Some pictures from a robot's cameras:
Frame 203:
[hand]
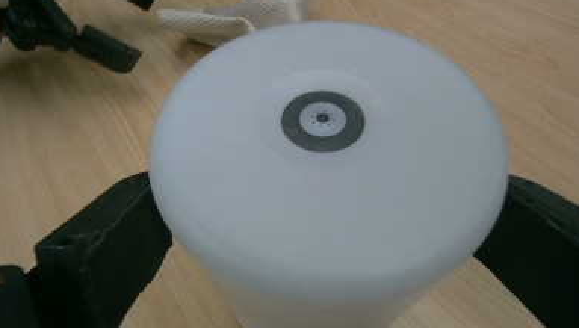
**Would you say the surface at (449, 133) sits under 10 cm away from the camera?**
Yes.

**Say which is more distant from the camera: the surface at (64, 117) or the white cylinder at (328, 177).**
The surface at (64, 117).

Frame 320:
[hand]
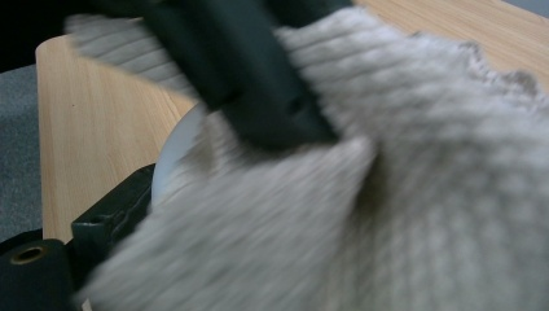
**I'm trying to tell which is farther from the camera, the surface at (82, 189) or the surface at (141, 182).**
The surface at (82, 189).

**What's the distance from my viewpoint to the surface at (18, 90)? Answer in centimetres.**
About 131.6 cm.

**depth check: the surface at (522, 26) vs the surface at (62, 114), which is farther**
The surface at (522, 26).

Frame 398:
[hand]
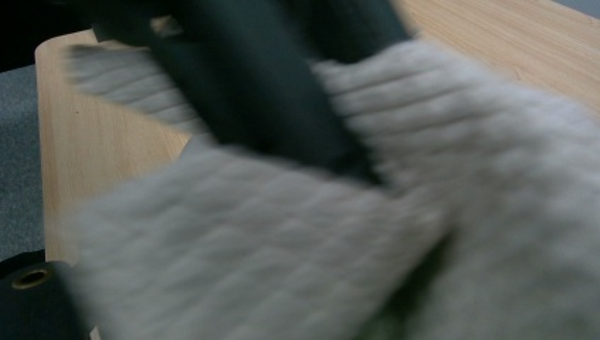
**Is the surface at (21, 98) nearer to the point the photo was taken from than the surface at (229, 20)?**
No.

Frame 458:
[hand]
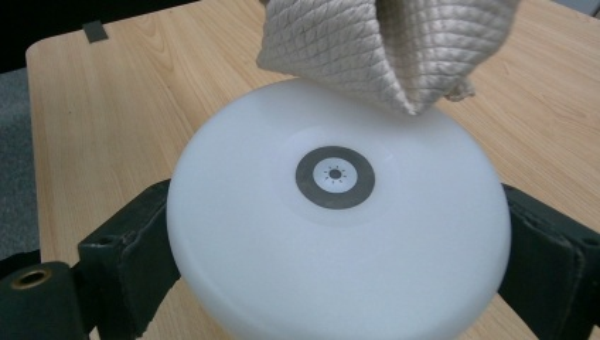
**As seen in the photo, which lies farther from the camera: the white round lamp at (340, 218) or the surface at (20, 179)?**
The surface at (20, 179).

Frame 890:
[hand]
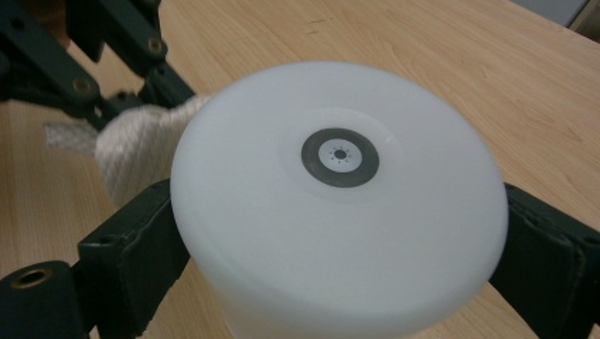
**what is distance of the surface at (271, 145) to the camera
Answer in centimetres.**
About 7.0 cm.

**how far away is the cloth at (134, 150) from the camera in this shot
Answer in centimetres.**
About 10.4 cm.

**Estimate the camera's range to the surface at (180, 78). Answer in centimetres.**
About 12.3 cm.

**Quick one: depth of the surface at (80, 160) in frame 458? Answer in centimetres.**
About 23.9 cm.

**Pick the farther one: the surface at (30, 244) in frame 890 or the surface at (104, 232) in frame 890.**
The surface at (30, 244) in frame 890.

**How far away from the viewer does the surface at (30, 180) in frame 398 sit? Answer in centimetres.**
About 102.7 cm.

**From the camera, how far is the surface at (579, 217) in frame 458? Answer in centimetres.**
About 20.2 cm.

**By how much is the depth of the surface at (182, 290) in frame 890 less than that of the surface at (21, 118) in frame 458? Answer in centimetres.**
104.7 cm.

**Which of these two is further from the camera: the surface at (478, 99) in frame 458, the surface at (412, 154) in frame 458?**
The surface at (478, 99) in frame 458.

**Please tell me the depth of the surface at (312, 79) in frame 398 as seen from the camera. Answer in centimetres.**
About 4.1 cm.

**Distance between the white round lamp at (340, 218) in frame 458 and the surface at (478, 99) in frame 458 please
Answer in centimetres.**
About 27.5 cm.

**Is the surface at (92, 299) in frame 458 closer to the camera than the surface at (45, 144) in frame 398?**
Yes.

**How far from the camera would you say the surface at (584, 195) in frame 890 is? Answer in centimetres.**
About 22.3 cm.

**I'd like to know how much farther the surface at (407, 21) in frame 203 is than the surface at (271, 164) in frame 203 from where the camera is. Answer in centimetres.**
About 23.9 cm.

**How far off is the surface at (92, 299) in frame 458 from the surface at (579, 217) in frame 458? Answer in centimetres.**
About 26.7 cm.

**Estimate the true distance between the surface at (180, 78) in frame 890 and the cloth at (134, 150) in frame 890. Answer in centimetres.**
About 3.7 cm.

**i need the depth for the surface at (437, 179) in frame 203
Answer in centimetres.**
About 6.1 cm.

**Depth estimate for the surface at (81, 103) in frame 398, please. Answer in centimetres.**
About 28.1 cm.

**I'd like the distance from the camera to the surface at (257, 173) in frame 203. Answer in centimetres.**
About 6.2 cm.

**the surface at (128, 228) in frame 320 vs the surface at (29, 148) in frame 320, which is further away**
The surface at (29, 148) in frame 320.

